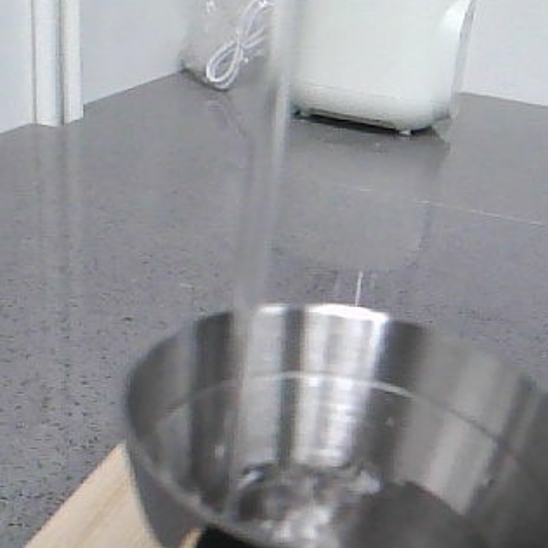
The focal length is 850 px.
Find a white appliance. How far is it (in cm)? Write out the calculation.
Location: (382, 35)
Endpoints: (298, 39), (463, 55)
Size in pixels = sqrt((463 - 298)**2 + (55 - 39)**2) = 166 px
Real size ~ 18.6 cm
Depth = focal length * real size / size in pixels = 850 * 18.6 / 166 = 95.2 cm
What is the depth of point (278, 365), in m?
0.100
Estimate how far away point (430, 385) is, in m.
0.100
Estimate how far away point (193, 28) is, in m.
1.122
